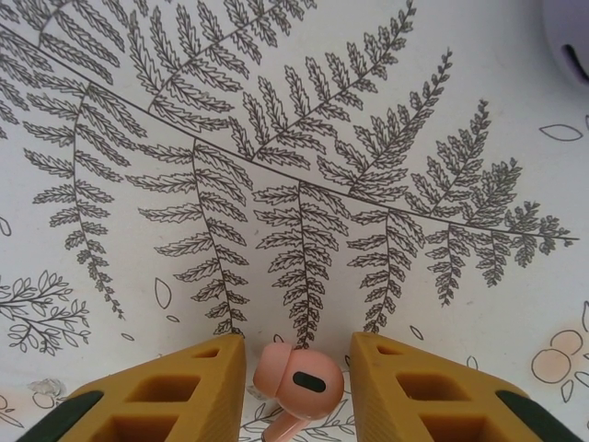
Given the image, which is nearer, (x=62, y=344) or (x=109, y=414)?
(x=109, y=414)

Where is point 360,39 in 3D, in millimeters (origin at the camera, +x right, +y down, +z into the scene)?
(13, -37, 74)

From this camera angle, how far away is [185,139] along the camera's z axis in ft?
0.262

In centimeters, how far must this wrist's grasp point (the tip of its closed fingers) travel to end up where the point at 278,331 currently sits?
0.8

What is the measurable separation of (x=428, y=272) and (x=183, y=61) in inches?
2.87

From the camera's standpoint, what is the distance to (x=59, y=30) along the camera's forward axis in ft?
0.243

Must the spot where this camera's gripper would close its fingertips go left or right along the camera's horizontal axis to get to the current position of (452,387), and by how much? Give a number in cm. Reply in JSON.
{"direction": "right", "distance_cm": 2.9}

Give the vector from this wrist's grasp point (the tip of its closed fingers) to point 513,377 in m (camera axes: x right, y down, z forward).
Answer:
(0.057, 0.008, 0.002)

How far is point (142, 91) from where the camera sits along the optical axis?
0.077 meters

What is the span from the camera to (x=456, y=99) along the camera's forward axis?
0.252 ft

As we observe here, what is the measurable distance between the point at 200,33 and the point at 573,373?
12.4 centimetres

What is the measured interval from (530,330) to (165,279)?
0.093 metres

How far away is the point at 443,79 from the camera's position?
76 millimetres

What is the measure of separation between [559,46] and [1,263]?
13.0 centimetres

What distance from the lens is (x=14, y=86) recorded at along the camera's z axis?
77 millimetres

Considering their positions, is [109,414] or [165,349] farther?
[165,349]

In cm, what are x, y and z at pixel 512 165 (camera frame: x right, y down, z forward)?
(4.8, -1.2, 8.0)

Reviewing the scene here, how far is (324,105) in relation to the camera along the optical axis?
7.8 cm

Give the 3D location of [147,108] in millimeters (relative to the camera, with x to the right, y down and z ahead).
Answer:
(-32, -24, 78)

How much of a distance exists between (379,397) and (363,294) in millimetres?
29

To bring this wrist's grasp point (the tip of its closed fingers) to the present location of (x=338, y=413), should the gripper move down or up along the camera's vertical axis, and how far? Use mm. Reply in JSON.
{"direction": "down", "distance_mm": 19}

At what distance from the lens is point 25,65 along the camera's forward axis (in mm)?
76

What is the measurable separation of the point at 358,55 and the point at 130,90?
0.049 meters

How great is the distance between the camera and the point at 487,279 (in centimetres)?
8.8
